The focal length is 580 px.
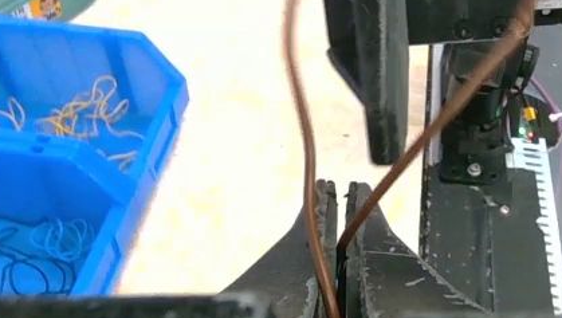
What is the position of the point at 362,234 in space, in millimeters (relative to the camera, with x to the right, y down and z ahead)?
(15, 14, 105)

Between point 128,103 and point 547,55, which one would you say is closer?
point 128,103

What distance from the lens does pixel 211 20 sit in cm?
76.9

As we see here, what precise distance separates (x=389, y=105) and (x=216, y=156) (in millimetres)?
529

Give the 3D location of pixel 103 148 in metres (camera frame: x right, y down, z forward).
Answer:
(-0.182, -0.012, 0.627)

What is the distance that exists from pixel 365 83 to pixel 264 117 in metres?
0.556

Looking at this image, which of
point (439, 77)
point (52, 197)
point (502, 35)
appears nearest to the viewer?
point (502, 35)

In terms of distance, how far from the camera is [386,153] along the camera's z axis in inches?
4.03

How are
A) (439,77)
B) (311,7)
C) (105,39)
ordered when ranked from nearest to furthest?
(105,39), (439,77), (311,7)

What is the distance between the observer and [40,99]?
0.672 meters

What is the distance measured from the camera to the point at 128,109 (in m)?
0.650

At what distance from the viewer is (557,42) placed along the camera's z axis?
719mm

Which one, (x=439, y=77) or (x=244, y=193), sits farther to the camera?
(x=439, y=77)

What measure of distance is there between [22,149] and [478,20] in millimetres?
422

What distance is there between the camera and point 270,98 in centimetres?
67.6

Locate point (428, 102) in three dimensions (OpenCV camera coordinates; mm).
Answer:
(173, -66, 661)

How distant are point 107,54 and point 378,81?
21.21 inches

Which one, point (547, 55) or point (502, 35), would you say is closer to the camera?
point (502, 35)

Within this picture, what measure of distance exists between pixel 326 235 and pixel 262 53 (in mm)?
641

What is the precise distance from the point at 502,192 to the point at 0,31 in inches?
20.97

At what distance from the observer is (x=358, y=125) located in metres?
0.645

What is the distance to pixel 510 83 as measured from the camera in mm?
540

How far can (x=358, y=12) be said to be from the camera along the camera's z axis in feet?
0.358
